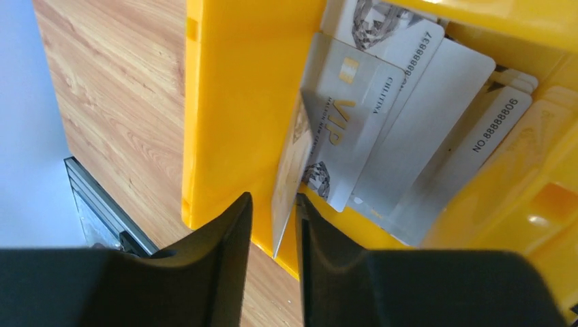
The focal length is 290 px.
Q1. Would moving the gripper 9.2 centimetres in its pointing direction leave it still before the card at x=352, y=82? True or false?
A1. false

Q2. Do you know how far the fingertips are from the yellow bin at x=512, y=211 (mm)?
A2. about 102 millimetres

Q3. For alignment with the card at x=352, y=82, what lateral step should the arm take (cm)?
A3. right 3.7 centimetres

